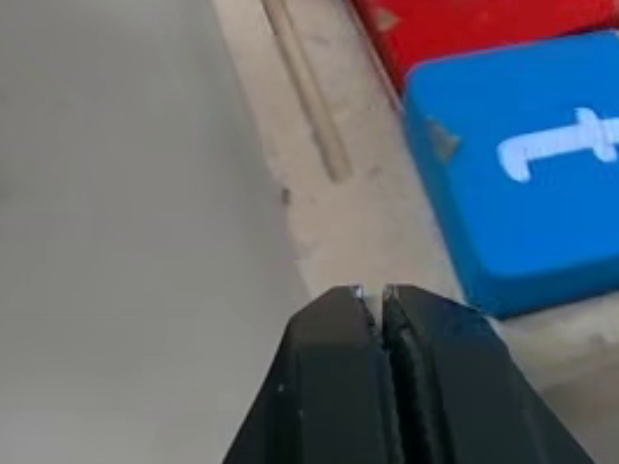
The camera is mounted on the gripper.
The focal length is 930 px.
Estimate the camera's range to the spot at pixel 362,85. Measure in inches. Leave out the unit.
5

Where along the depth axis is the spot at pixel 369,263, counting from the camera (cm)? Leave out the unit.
11

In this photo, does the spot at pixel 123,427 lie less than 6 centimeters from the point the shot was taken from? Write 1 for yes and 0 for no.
0

